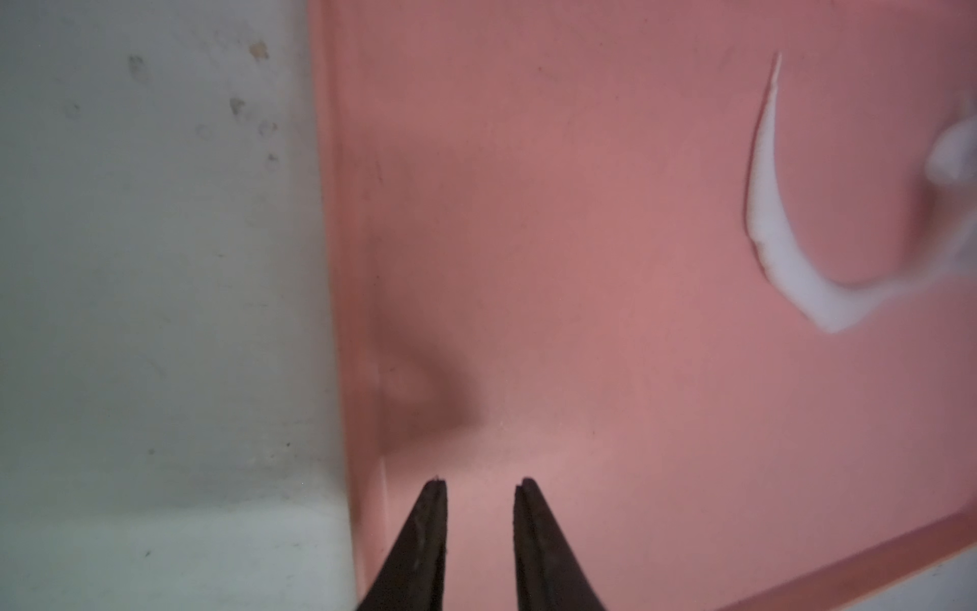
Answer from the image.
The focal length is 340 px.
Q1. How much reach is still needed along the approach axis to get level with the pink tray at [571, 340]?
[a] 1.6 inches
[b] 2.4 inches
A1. a

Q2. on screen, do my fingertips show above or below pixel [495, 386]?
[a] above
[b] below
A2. b

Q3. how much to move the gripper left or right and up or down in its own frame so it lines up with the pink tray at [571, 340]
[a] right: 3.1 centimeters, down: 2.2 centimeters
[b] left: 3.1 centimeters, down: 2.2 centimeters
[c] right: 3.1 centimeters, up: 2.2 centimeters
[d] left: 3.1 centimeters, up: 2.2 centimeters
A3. c

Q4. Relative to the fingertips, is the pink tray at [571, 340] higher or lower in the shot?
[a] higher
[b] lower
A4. a

